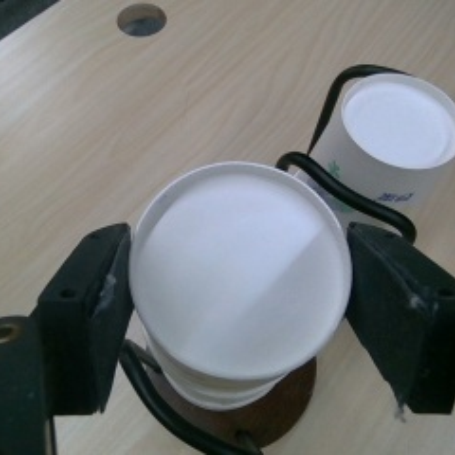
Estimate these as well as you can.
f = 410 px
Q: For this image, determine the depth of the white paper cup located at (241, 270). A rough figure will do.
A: 93 millimeters.
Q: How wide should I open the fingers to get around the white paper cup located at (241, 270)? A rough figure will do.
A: 51 millimeters.
